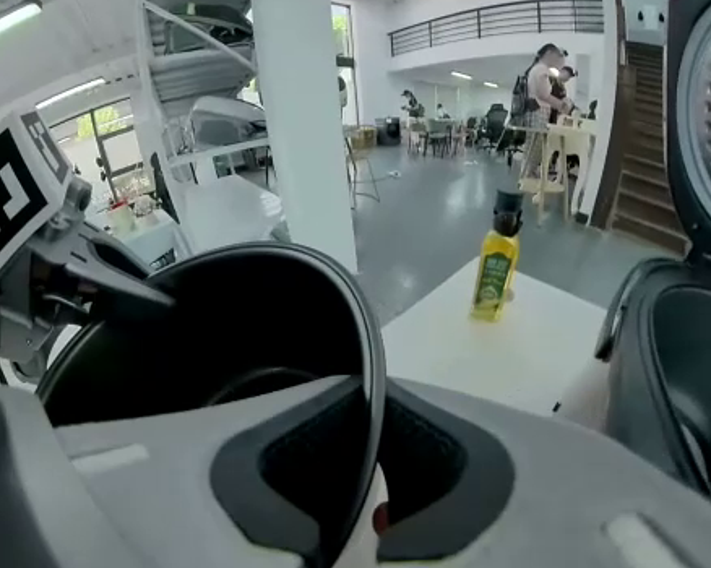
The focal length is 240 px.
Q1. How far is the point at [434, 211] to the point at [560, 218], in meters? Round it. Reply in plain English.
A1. Looks like 1.1 m.

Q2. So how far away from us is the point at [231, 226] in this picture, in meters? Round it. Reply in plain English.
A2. The camera is 1.3 m from the point at [231, 226].

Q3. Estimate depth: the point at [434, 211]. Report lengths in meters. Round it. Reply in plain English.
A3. Around 2.0 m.

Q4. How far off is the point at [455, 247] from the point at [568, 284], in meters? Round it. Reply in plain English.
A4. About 0.7 m.

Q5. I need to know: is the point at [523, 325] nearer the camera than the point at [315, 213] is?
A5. Yes

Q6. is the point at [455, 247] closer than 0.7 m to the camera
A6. No

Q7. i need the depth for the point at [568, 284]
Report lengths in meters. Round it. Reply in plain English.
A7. I'd say 1.1 m.

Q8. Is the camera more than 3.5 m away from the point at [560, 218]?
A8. No

